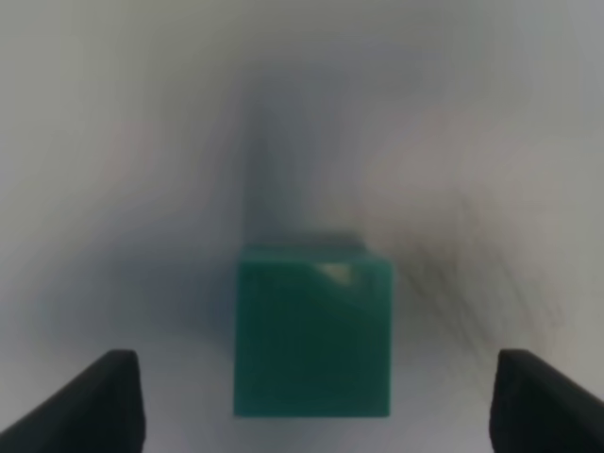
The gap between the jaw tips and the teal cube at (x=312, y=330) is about 0.020 metres.
